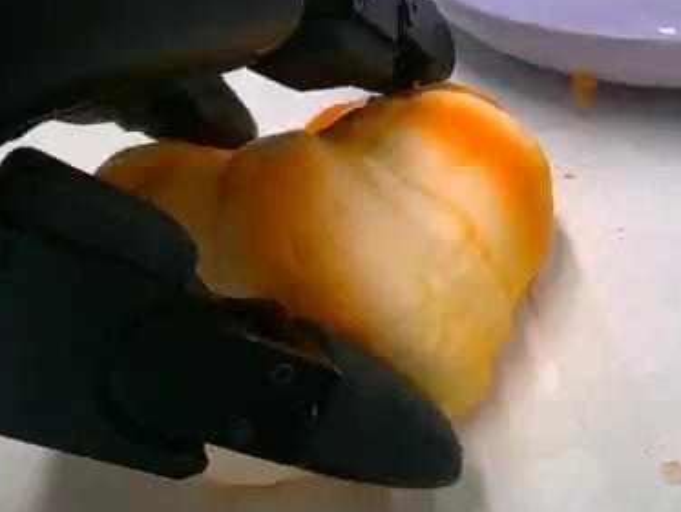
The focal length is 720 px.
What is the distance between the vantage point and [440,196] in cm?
12.6

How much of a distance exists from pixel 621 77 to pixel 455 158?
0.072 meters

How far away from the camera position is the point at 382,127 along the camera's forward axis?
0.129 m

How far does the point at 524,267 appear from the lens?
0.443 ft

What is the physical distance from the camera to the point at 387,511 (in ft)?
0.411

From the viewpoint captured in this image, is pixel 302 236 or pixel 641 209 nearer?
pixel 302 236

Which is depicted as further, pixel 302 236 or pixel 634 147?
pixel 634 147

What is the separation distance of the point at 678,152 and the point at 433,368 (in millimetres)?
99

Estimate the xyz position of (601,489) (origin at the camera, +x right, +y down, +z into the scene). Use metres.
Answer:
(0.042, 0.038, 0.120)

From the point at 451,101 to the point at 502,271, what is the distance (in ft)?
0.106

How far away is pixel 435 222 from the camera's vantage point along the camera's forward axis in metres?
0.123

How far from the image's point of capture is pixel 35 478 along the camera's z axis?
0.146m

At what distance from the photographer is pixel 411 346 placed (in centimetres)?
11.1

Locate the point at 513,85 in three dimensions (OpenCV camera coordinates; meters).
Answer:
(0.050, -0.050, 0.208)

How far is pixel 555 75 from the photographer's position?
20.7cm

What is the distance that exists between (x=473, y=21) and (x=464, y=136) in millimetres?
77

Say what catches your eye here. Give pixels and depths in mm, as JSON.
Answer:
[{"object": "bread", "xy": [397, 227], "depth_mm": 120}]

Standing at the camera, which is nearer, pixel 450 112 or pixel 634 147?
pixel 450 112
